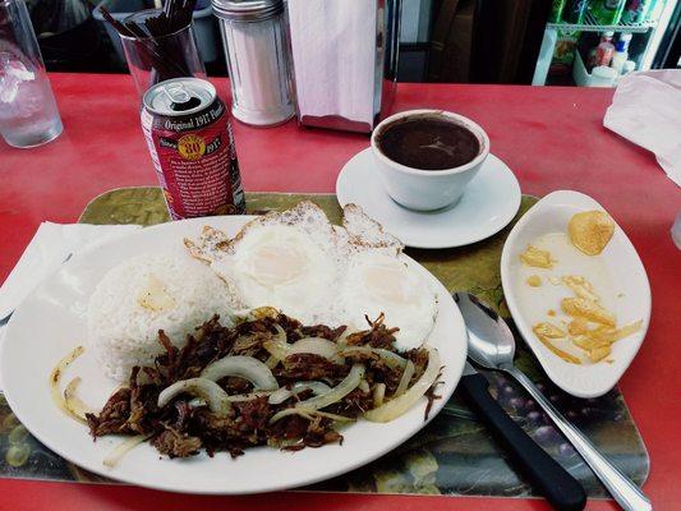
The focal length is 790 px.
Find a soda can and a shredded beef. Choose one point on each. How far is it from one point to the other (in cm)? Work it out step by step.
Soda can: at (192, 148), depth ≈ 56.1 cm
Shredded beef: at (256, 411), depth ≈ 47.7 cm
Gap across the image ≈ 17.9 cm
Depth gap = 56.1 - 47.7 = 8.4 cm
Distance = √(gap across the image² + depth gap²) = √(17.9² + 8.4²) = 19.8 cm
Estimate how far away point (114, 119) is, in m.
0.789
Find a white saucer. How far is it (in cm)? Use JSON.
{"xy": [438, 224], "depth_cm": 62.5}
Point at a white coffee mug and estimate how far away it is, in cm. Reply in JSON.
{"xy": [427, 180], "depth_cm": 59.5}
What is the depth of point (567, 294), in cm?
57.2
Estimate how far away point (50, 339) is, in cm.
52.6
